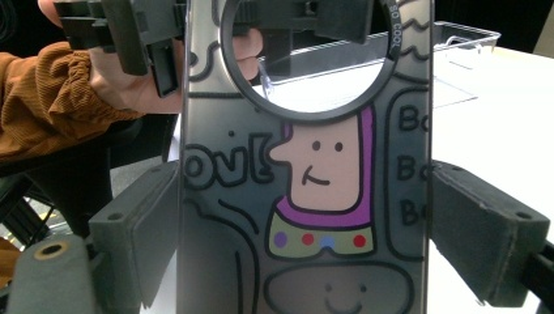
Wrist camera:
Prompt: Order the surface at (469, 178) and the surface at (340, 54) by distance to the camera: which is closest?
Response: surface at (469, 178)

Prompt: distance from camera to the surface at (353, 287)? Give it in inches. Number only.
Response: 3.1

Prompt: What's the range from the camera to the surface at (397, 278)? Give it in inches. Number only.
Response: 3.1

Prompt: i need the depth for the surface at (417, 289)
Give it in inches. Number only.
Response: 3.1

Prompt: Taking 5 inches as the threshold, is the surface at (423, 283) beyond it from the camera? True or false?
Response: False.

